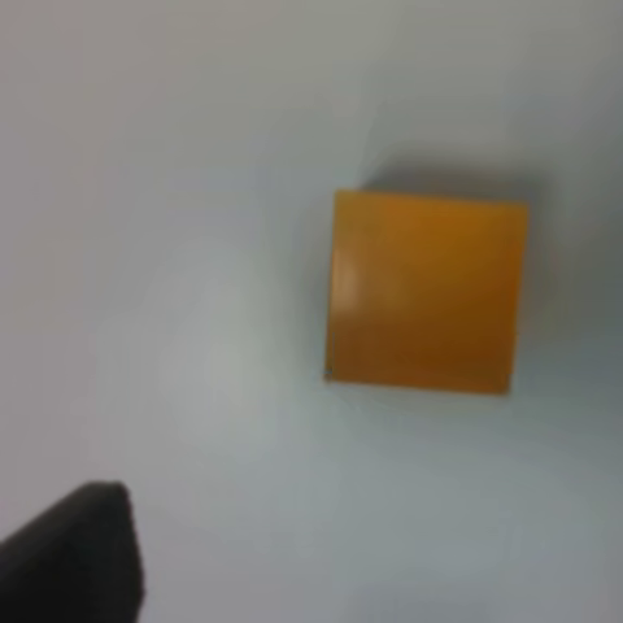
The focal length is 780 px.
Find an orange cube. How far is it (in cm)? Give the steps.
Position in the image: (426, 290)
Opposite edges: (415, 387), (431, 198)
Size in the image = √((431 - 415)² + (387 - 198)²) = 190 px
Actual size ≈ 3.8 cm
Distance = focal length × actual size / size in the image = 780 × 3.8 / 190 = 15.6 cm
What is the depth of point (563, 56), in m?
0.175
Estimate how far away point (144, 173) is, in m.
0.180
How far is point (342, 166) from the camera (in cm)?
17.9
